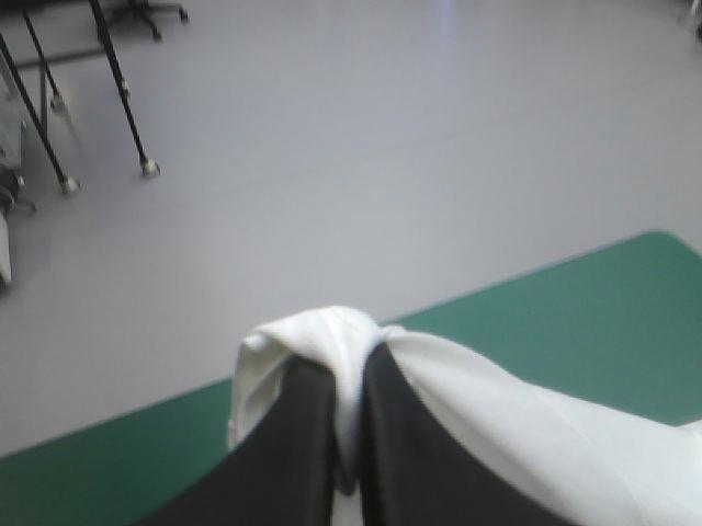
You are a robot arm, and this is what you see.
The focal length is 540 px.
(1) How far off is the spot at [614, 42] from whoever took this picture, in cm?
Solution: It's about 293.3 cm away.
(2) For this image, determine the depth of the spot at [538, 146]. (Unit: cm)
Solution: Approximately 224.8 cm.
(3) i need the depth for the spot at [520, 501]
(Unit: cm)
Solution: Estimated at 6.3 cm.
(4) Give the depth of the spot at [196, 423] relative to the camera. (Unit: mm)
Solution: 681 mm, roughly.
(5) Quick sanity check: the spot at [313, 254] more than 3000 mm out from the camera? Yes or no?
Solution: No
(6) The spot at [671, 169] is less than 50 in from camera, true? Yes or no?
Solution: No
